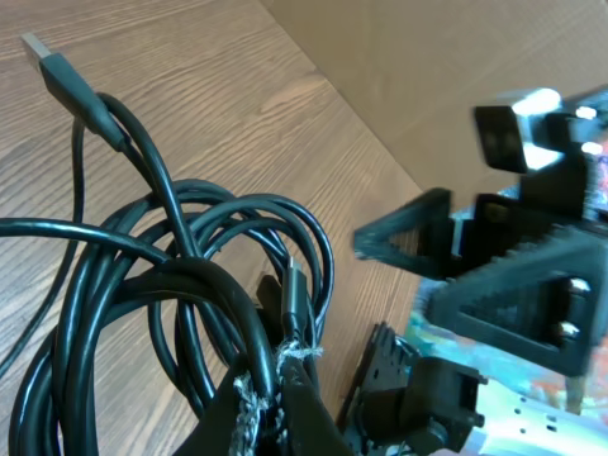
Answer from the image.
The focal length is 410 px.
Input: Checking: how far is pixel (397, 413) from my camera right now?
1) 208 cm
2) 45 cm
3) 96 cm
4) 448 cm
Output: 2
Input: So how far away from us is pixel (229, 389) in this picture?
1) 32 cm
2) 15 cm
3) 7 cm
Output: 3
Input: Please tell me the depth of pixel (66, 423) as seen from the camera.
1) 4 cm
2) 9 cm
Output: 2
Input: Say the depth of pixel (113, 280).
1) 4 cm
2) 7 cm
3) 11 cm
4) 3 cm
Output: 3
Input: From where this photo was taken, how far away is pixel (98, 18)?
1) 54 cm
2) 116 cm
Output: 1
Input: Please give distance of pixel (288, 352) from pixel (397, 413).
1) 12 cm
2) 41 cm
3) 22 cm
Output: 2
